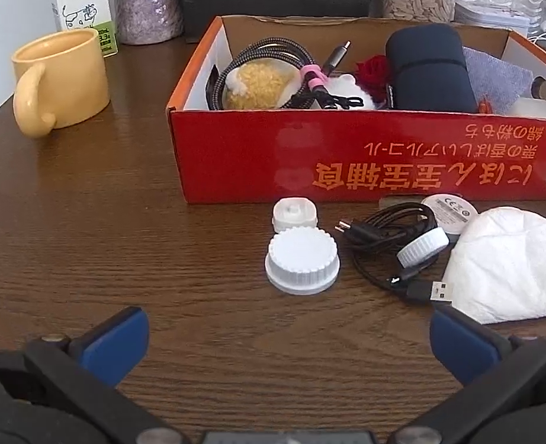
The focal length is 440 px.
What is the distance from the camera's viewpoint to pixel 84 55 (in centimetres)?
37.3

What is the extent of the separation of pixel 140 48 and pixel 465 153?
487 mm

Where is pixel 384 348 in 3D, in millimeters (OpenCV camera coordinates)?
(54, 62, 206)

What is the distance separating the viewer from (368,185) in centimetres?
28.2

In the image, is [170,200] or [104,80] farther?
[104,80]

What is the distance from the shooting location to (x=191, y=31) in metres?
0.573

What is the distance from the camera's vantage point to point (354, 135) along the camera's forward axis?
255 mm

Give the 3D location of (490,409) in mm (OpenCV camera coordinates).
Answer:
(37, 33, 65)

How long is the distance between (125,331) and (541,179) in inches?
11.31

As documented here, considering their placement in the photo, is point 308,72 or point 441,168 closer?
point 441,168

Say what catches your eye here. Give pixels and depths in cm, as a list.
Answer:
- table (56,256): 26.2 cm

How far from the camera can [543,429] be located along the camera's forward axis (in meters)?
0.055

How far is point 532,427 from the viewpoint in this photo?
5.6 centimetres

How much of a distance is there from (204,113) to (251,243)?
0.082m

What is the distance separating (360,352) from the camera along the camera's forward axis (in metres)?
0.206

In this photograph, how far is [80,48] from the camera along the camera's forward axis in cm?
36.5

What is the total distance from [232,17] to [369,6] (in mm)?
262
